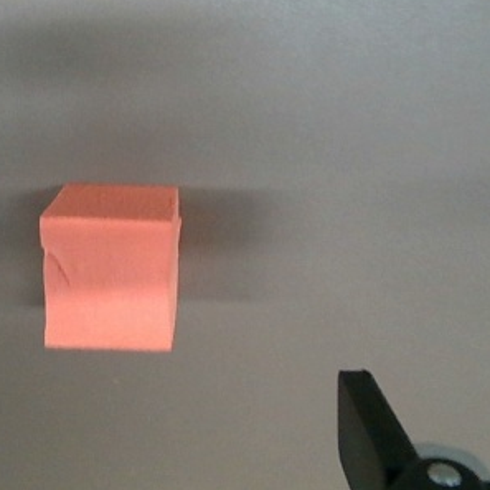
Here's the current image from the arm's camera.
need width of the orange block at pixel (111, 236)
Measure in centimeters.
6.1 cm
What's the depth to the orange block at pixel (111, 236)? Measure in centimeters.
29.3 cm
